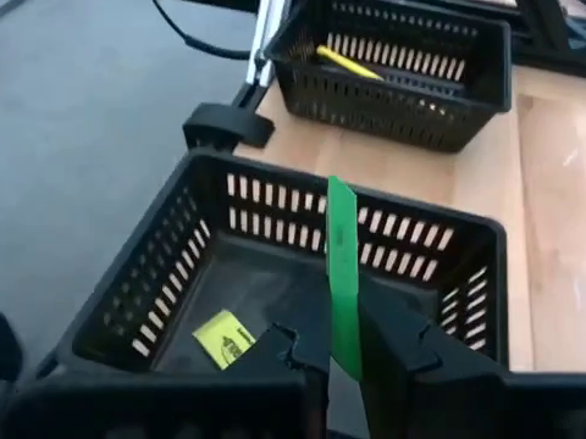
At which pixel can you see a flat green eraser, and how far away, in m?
[340,268], 0.100 m

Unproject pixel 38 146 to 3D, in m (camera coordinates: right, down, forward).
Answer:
(-0.934, -0.267, 1.477)

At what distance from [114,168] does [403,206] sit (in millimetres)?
1421

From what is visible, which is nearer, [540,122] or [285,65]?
[285,65]

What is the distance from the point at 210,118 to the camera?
0.277 metres

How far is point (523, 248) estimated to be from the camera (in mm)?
236

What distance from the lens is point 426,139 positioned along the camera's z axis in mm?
278

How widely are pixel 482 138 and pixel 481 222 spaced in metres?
0.143

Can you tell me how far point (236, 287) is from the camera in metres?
0.215

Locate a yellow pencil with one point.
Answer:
[348, 62]

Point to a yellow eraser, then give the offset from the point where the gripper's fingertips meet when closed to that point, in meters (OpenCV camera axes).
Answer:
(221, 335), offset (-0.049, 0.039, 0.088)

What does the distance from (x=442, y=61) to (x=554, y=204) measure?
151mm

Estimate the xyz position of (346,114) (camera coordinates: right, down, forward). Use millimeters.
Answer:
(38, -76, 285)

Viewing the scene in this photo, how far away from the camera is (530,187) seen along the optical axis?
26.6 cm

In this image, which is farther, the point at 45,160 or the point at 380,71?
the point at 45,160

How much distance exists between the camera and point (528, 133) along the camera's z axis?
0.978 feet

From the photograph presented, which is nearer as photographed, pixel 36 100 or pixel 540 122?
pixel 540 122

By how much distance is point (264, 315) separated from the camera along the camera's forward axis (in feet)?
0.678

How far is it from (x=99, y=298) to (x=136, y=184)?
131.1 cm

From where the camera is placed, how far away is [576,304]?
21.4 centimetres
